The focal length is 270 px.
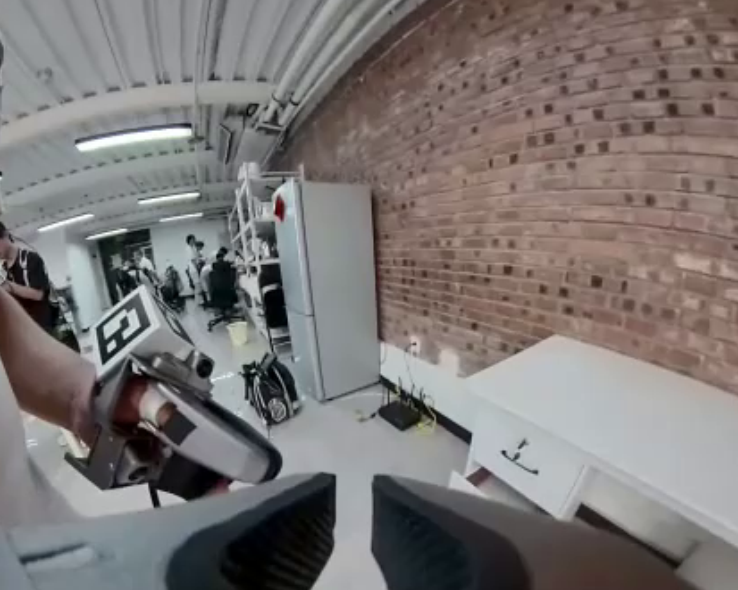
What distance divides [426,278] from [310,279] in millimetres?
736

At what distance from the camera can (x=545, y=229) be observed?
0.992 metres

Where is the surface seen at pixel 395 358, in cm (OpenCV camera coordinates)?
(19.8, 45.5, 192.1)

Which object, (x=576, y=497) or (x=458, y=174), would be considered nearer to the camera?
(x=576, y=497)

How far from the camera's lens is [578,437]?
46.6 centimetres

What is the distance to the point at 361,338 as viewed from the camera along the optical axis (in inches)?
78.57

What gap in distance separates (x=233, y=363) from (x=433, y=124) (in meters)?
2.673

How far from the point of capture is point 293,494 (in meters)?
0.073

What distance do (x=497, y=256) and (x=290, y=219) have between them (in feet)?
4.217

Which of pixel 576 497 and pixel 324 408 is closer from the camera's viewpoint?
pixel 576 497

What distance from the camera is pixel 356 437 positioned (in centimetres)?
150.6

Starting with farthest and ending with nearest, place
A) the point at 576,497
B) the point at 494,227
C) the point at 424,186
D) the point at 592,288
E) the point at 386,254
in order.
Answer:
the point at 386,254 > the point at 424,186 > the point at 494,227 > the point at 592,288 > the point at 576,497

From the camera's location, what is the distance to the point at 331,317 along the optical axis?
185.8cm

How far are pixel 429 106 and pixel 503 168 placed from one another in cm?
59.7

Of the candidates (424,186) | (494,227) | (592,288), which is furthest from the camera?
(424,186)

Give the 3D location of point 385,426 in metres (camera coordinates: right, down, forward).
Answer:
(0.114, 0.838, 1.605)

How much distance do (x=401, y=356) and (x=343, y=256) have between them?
800 mm

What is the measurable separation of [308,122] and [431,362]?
270.2 cm

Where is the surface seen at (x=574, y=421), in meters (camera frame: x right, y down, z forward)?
(0.499, 0.276, 0.521)

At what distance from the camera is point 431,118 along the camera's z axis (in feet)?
4.540

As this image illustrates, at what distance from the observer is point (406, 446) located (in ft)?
4.663

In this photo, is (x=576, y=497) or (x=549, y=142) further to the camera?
(x=549, y=142)

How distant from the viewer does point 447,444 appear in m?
1.405
